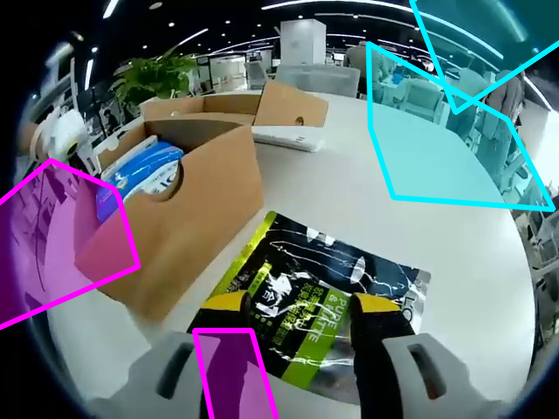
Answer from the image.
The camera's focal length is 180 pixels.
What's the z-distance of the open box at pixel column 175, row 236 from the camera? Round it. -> 11 cm.
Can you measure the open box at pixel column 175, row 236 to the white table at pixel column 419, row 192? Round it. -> 27 cm.
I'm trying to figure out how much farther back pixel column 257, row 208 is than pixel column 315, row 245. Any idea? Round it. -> 3 cm.
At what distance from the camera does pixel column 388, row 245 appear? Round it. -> 15 cm.
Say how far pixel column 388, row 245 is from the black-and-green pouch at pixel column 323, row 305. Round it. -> 8 cm.
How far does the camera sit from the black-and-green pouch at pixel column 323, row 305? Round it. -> 12 cm.
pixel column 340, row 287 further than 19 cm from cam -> No.
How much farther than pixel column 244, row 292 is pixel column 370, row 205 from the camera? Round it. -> 8 cm.
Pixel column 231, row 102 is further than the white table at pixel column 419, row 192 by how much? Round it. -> 10 cm.
